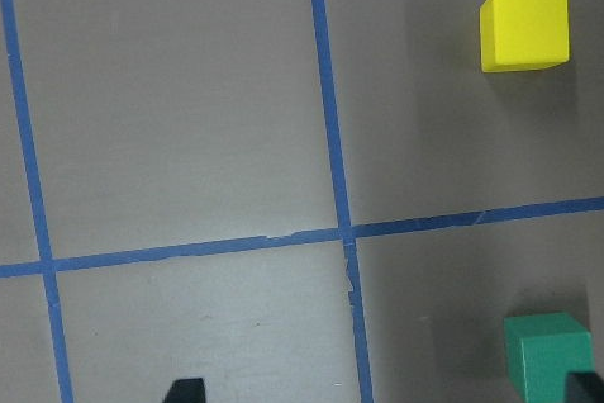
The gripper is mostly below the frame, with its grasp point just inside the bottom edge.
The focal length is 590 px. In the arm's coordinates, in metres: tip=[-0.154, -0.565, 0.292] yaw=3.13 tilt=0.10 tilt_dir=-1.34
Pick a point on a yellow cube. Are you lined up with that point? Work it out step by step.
Yellow cube: pixel (524, 29)
Spot straight below the gripper: (363, 244)
Error right in the image ≈ 0.109 m
Error up in the image ≈ 0.150 m
Image right, in the arm's axes = (cos(yaw), sin(yaw)) = (cos(3.13), sin(3.13)) = (-1.000, 0.012)
Image up, in the arm's axes = (-sin(yaw), cos(yaw)) = (-0.012, -1.000)
Move = error right * image right + error up * image up = 0.109 * (-1.000, 0.012) + 0.150 * (-0.012, -1.000) = (-0.111, -0.149) m
New position = tip + move = (-0.154, -0.565) + (-0.111, -0.149) = (-0.265, -0.714) m
Length of the move = sqrt((-0.111)^2 + (-0.149)^2) = 0.186 m
Lined up (within 0.02 m)? 0.186 >= 0.02, so no
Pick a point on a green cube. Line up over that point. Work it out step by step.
Green cube: pixel (548, 359)
Spot straight below the gripper: (363, 244)
Error right in the image ≈ 0.126 m
Error up in the image ≈ -0.076 m
Image right, in the arm's axes = (cos(yaw), sin(yaw)) = (cos(3.13), sin(3.13)) = (-1.000, 0.012)
Image up, in the arm's axes = (-sin(yaw), cos(yaw)) = (-0.012, -1.000)
Move = error right * image right + error up * image up = 0.126 * (-1.000, 0.012) + (-0.076) * (-0.012, -1.000) = (-0.125, 0.078) m
New position = tip + move = (-0.154, -0.565) + (-0.125, 0.078) = (-0.279, -0.487) m
Length of the move = sqrt((-0.125)^2 + 0.078^2) = 0.147 m
Lined up before the move (within 0.02 m)? 0.147 >= 0.02, so no
